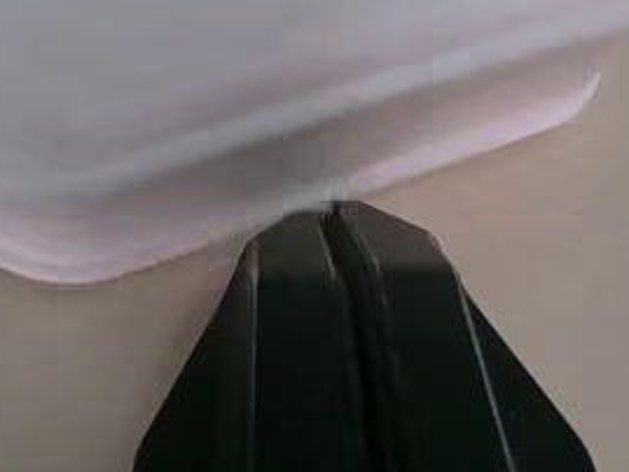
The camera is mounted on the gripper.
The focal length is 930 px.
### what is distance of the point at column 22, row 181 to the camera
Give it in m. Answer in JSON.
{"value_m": 0.078}

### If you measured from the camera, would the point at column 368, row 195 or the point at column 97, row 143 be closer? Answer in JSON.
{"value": "point at column 97, row 143"}

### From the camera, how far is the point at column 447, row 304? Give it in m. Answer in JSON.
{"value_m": 0.072}

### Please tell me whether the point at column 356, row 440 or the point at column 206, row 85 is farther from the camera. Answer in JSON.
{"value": "point at column 206, row 85"}

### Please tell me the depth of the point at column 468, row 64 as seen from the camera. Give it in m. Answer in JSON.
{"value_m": 0.089}

